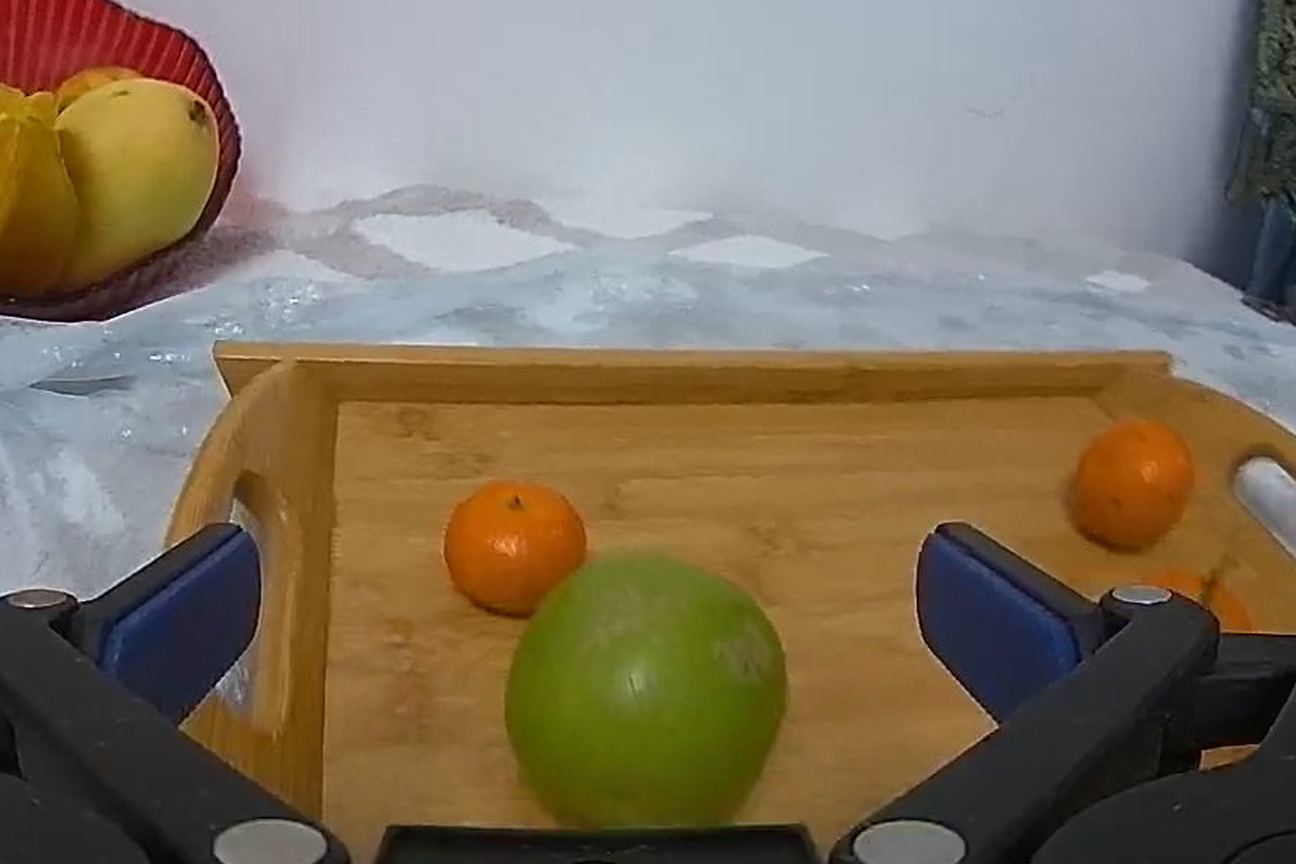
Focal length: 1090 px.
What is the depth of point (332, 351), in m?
0.363
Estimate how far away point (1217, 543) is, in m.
0.329
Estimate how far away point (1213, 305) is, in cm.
60.5
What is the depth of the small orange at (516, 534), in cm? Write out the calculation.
Actual span ≈ 3.7 cm
Edge pixels: (459, 594), (558, 492)
Apparent span = √((558 - 459)² + (594 - 492)²) = 142 px
Distance from the camera = focal length × actual span / apparent span = 1090 × 3.7 / 142 = 28.4 cm
